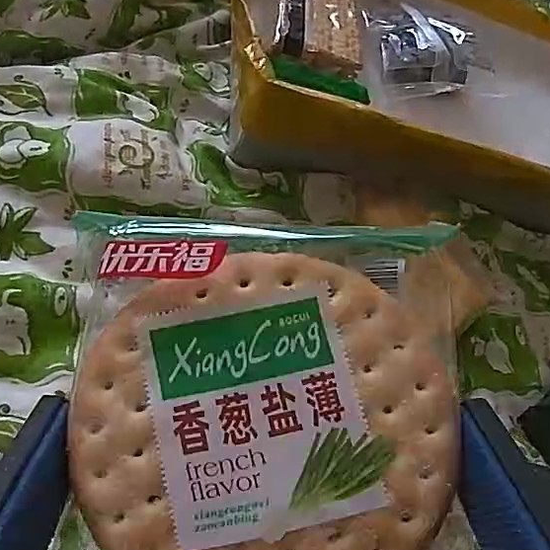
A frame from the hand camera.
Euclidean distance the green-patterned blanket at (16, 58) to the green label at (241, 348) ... 204 millimetres.
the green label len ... 32 millimetres.
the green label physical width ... 13 millimetres.
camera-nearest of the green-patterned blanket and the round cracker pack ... The round cracker pack.
